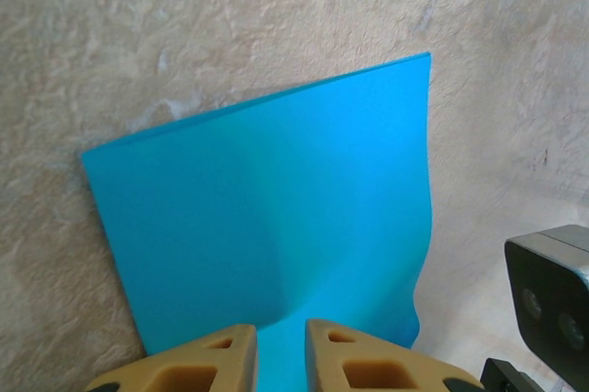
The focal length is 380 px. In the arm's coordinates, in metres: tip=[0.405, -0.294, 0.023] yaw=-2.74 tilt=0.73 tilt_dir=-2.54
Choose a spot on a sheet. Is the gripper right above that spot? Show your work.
Sheet: pixel (267, 191)
Where the gripper would land: (266, 328)
Error right in the image ≈ -0.001 m
Error up in the image ≈ 0.037 m
Image right, in the arm's axes = (cos(yaw), sin(yaw)) = (cos(-2.74), sin(-2.74)) = (-0.920, -0.391)
Image up, in the arm's axes = (-sin(yaw), cos(yaw)) = (0.391, -0.920)
Move = error right × image right + error up × image up = -0.001 × (-0.920, -0.391) + 0.037 × (0.391, -0.920) = (0.015, -0.034) m
New position = tip + move = (0.405, -0.294) + (0.015, -0.034) = (0.420, -0.328) m
Distance to move = √(0.015² + (-0.034)²) = 0.037 m
Lined up (within 0.02 m)? 0.037 ≥ 0.02, so no
